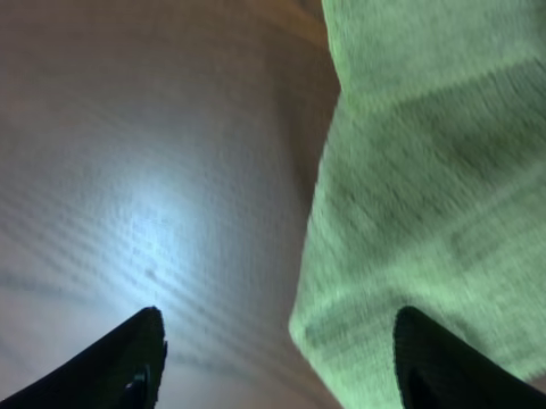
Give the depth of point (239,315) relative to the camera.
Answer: 20.8 cm
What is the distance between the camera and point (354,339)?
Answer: 19.6 cm
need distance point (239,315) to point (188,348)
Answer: 3.9 cm
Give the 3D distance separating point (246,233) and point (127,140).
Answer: 8.1 cm
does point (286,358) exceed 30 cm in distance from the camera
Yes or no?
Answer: no
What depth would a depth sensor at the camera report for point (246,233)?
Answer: 19.8 cm
